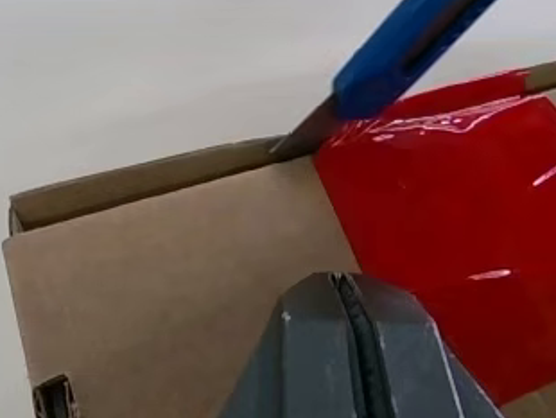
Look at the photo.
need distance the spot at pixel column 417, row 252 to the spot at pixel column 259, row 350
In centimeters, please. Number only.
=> 4.7
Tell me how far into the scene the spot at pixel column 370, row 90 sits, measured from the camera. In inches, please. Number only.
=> 4.8
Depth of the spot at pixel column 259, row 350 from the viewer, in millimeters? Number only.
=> 75
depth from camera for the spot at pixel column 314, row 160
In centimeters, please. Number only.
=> 12.6
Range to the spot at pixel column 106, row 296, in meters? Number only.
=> 0.104
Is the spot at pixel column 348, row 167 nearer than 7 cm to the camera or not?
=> no
